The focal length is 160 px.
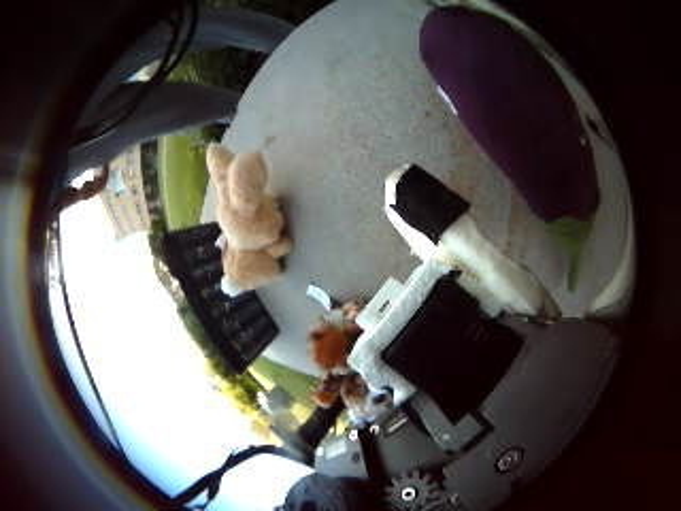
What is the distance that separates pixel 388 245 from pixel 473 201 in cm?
8.0

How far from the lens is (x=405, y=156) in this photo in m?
0.108

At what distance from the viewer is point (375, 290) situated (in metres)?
0.168

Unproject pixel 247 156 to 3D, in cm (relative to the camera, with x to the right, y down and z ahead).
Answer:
(-7.0, -7.3, 10.2)

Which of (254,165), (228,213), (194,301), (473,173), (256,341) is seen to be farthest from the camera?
(256,341)

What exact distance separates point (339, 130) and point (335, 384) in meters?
0.254

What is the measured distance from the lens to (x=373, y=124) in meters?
0.110

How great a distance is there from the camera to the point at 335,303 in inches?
8.22

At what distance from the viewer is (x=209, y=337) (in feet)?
0.745

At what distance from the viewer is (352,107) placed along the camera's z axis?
111mm

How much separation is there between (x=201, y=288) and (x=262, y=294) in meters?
0.130

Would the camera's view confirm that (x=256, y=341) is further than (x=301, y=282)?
Yes

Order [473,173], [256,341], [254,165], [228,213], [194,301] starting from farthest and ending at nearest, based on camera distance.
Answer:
[256,341]
[194,301]
[228,213]
[254,165]
[473,173]

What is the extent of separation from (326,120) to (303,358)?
1.545 feet

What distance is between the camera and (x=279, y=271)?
0.744 feet

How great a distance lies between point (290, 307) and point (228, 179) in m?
0.235

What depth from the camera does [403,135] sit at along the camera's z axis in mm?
103

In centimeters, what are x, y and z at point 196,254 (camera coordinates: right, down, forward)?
(-28.4, 0.6, 25.5)

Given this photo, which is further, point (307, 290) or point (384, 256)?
point (307, 290)

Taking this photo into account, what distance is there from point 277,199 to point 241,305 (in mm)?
251

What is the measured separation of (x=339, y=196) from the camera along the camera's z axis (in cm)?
15.1

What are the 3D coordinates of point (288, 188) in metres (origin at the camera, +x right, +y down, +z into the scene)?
(-0.061, -0.076, 0.181)
